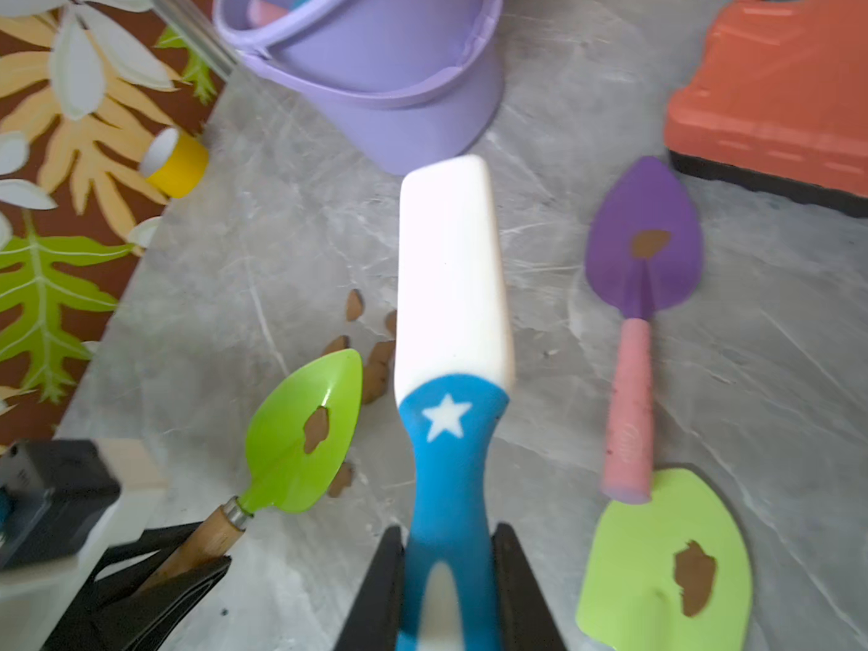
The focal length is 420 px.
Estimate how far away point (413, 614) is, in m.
0.075
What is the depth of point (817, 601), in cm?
19.7
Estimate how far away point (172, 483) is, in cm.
42.2
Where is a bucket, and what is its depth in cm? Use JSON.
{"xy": [384, 51], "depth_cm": 28.8}
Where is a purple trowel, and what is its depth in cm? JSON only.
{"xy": [643, 257], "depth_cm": 28.5}
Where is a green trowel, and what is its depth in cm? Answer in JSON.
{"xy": [668, 575], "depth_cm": 22.1}
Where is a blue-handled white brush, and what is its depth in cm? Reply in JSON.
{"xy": [454, 359], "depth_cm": 11.2}
